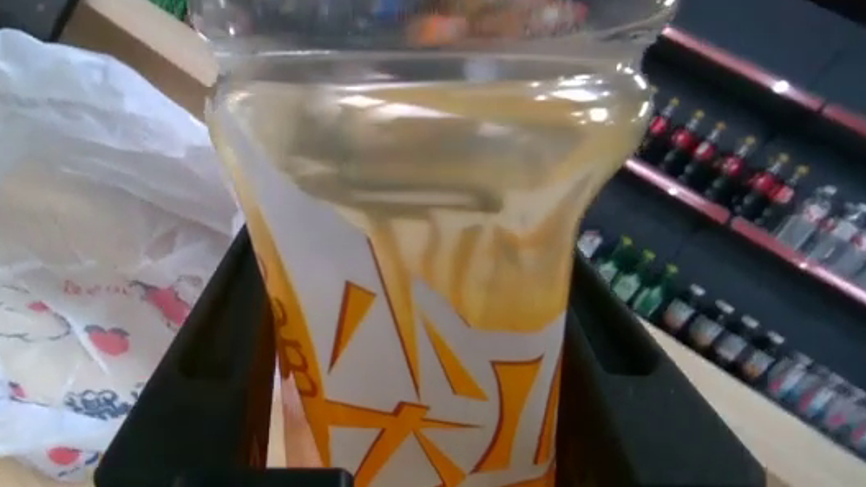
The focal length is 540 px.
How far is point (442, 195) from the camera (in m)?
0.074
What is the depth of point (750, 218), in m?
1.555
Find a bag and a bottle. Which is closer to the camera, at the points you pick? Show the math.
Bag: pixel (38, 218), depth: about 44.8 cm
Bottle: pixel (796, 232), depth: about 149.7 cm
Depths: 44.8 < 149.7
Closer: bag
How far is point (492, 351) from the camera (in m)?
0.081
